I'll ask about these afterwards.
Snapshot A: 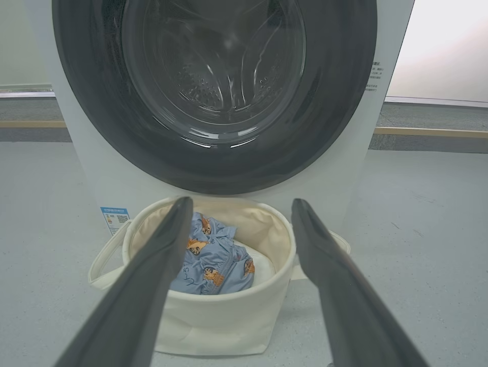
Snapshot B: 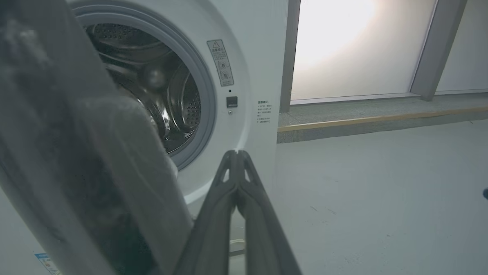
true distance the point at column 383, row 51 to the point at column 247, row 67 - 1659 millimeters.
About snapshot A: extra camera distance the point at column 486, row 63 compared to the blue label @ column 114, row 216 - 694 millimeters.
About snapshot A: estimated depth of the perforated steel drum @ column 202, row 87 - 488 millimeters.
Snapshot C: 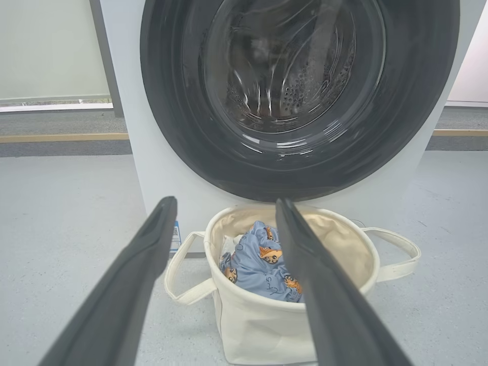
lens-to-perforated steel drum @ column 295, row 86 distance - 489 millimeters.
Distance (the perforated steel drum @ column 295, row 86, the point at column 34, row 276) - 806 millimeters.
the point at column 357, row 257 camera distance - 493 millimeters.
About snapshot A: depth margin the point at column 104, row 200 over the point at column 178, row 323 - 195 millimeters.
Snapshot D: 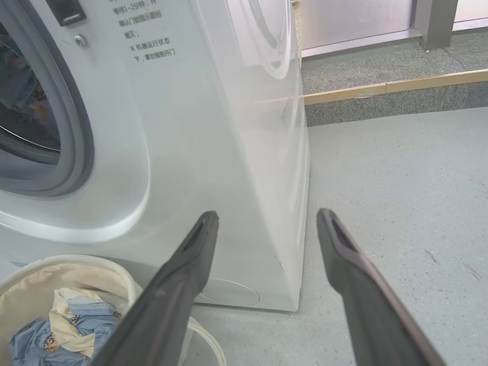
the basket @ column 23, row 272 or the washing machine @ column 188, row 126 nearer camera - The washing machine.
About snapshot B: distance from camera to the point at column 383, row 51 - 1515 millimeters.
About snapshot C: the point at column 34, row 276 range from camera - 628 millimeters.
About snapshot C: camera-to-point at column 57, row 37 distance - 1184 millimeters.
